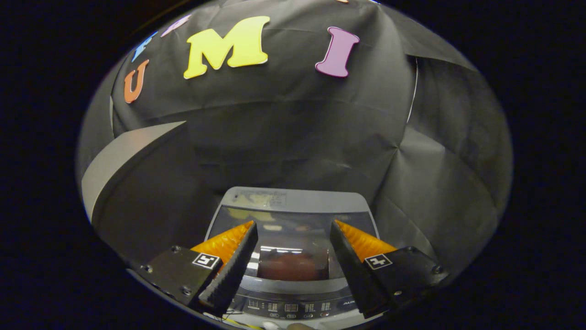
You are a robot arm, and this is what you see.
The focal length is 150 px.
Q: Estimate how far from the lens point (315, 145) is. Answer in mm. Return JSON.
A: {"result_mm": 466}
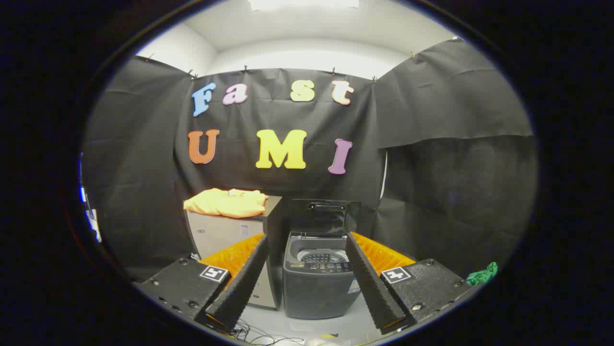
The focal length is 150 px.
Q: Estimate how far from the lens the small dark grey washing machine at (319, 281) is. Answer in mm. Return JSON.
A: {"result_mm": 444}
